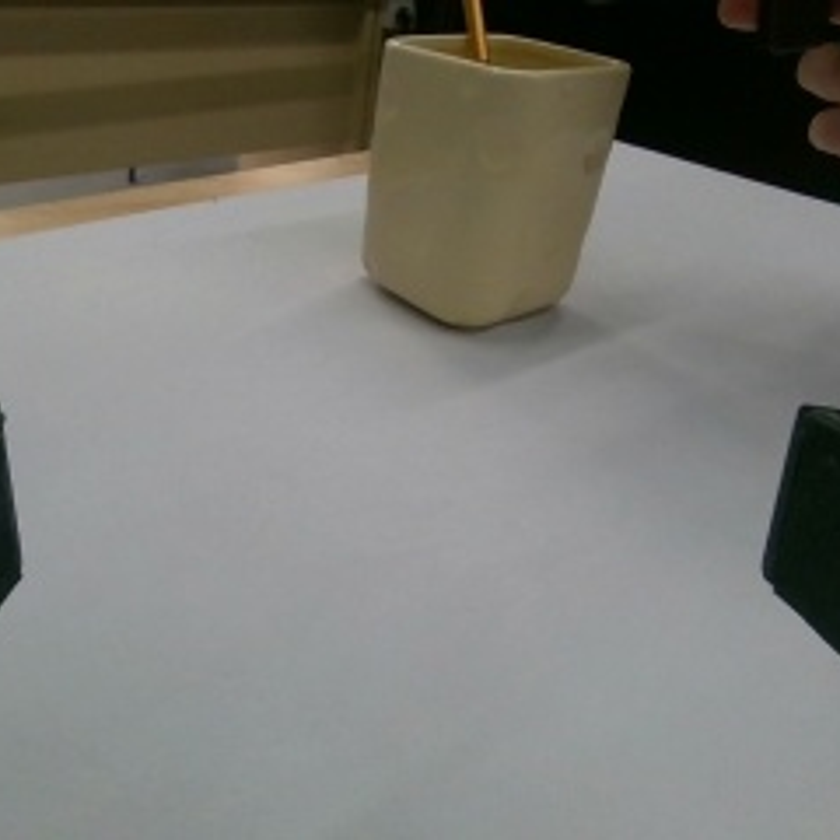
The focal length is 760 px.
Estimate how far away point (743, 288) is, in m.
0.407
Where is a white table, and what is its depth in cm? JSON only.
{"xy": [271, 526], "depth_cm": 23.4}
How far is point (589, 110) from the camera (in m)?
0.302
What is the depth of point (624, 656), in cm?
20.2
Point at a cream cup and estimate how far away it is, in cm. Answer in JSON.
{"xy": [491, 173], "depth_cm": 29.8}
